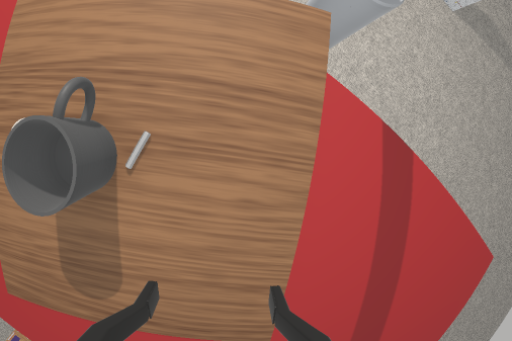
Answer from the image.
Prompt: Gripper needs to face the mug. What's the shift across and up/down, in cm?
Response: 17.6 cm to the left, 7.6 cm up

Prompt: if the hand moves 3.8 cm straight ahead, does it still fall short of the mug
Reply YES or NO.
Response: YES

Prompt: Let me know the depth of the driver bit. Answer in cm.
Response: 24.1 cm

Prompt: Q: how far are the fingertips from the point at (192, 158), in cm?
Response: 13.9 cm

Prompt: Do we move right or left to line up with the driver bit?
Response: Left

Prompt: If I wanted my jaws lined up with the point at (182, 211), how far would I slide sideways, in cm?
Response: 3.9 cm to the left

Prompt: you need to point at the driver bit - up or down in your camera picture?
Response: Up

